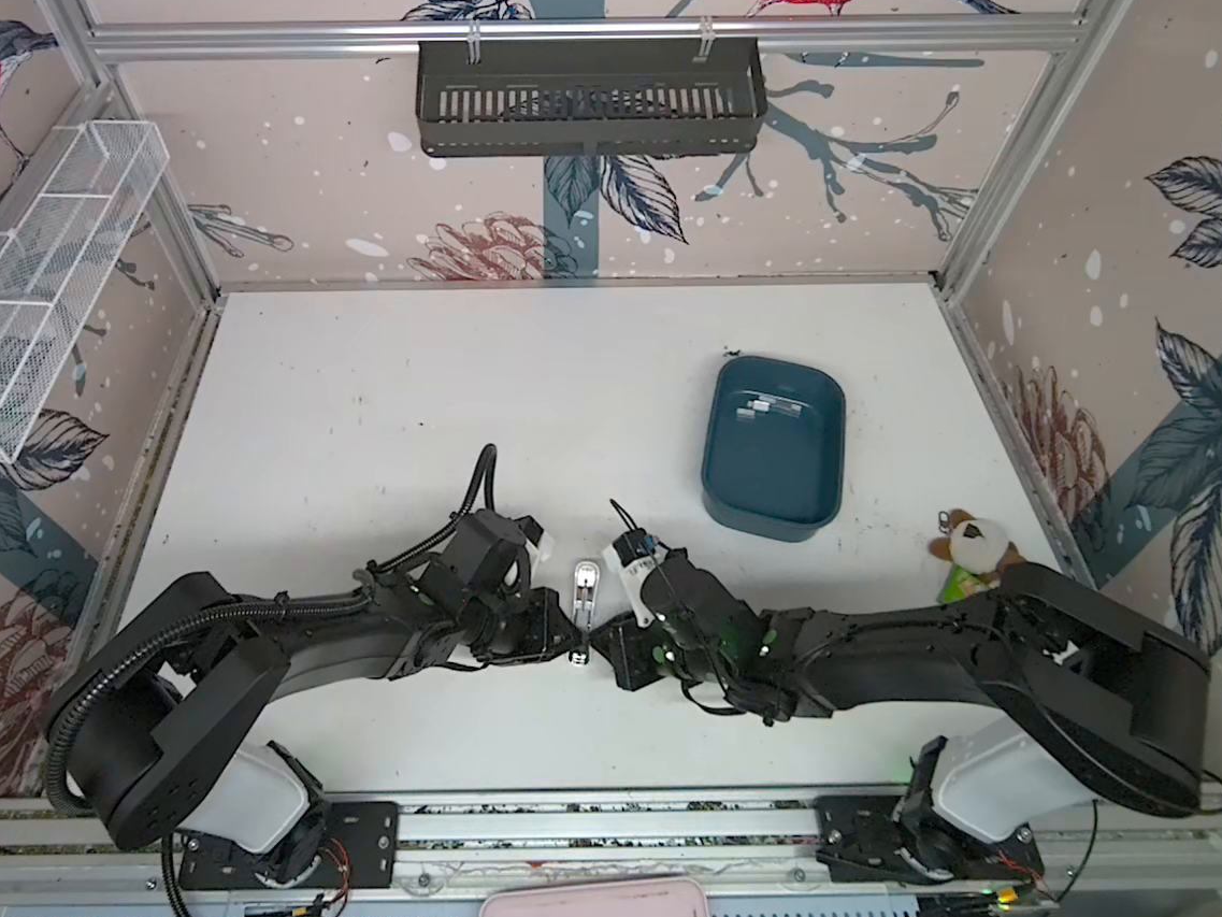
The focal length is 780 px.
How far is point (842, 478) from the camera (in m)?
0.938
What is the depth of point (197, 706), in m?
0.445
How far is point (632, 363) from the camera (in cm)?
113.4
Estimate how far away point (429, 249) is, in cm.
123.6
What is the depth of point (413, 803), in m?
0.782
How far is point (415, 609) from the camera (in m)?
0.654
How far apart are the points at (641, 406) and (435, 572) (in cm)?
46.2
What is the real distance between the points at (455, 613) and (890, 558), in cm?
55.8
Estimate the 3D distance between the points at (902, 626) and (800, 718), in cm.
13.1
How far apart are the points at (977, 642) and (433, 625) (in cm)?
39.7
